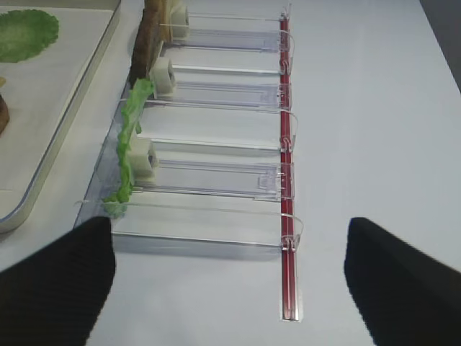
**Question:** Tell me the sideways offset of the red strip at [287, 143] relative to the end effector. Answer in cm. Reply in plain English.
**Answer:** Estimate: 5.8 centimetres to the right.

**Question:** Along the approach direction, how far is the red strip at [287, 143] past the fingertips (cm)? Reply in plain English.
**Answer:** Approx. 23.9 centimetres.

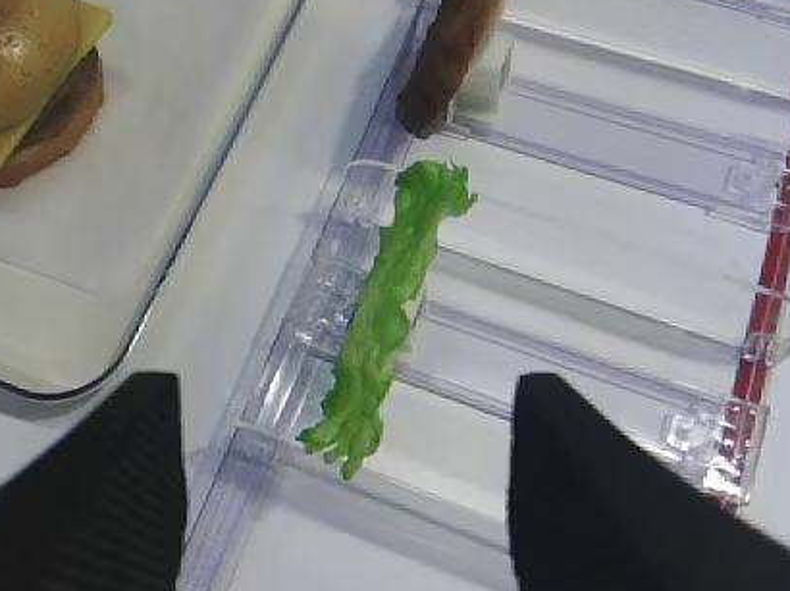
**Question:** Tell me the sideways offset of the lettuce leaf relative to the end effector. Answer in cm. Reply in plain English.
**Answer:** Estimate: 1.3 centimetres to the right.

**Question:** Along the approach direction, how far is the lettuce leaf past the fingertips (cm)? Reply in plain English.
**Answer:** Approx. 14.8 centimetres.

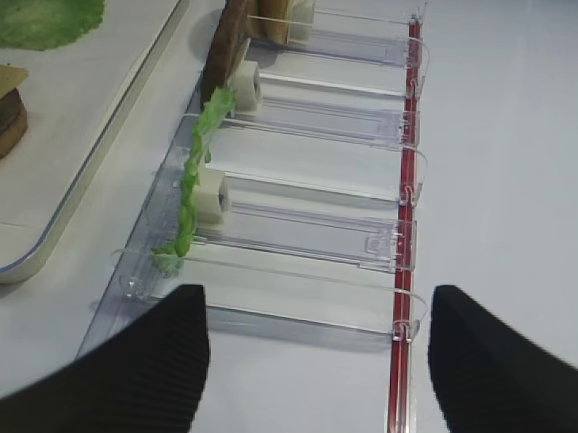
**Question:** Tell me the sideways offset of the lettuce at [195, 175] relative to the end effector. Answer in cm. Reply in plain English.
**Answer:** Estimate: 6.1 centimetres to the left.

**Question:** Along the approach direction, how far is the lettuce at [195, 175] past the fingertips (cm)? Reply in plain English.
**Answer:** Approx. 12.4 centimetres.

